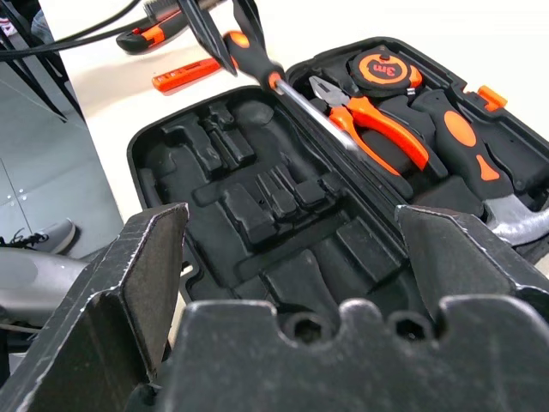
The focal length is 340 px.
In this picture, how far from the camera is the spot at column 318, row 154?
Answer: 26.9 cm
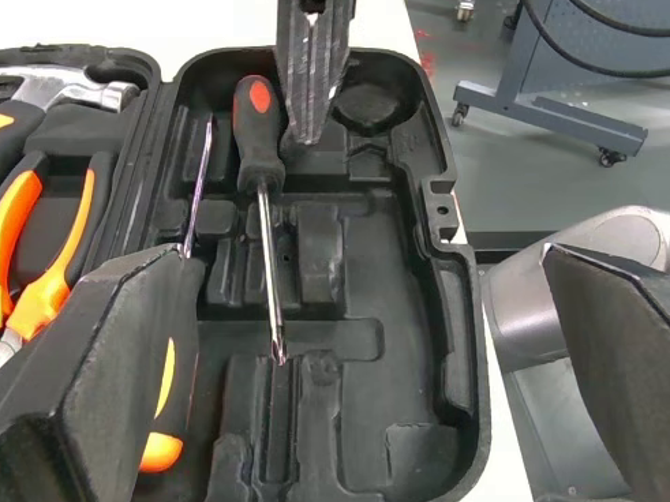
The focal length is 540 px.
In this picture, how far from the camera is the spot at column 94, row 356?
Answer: 6.5 cm
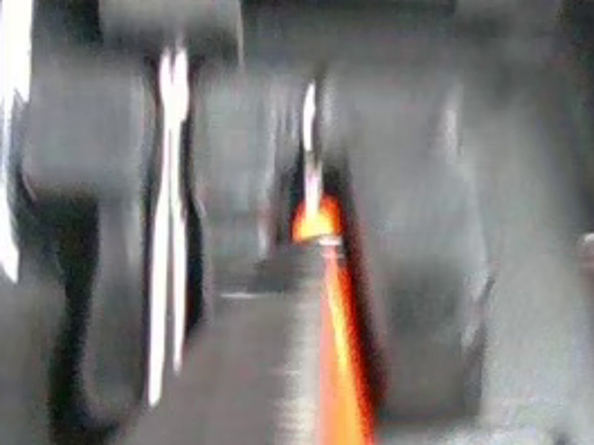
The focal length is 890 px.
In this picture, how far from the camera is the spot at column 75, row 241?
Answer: 12.7 cm
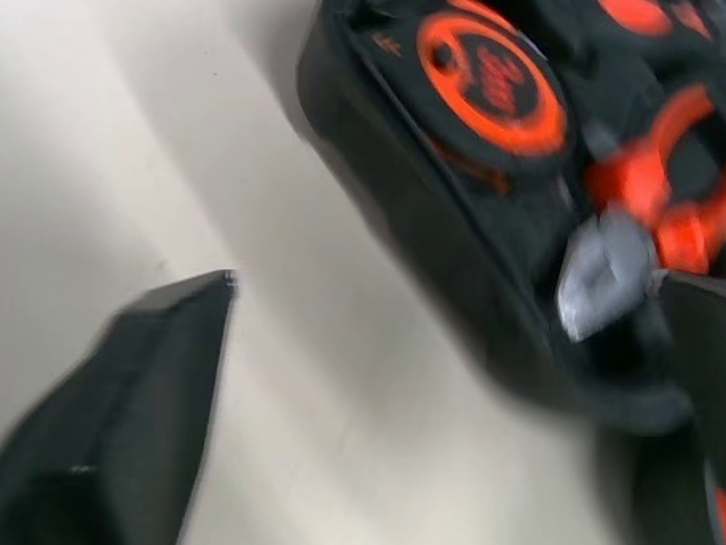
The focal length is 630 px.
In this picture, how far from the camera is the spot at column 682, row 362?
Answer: 9.3 cm
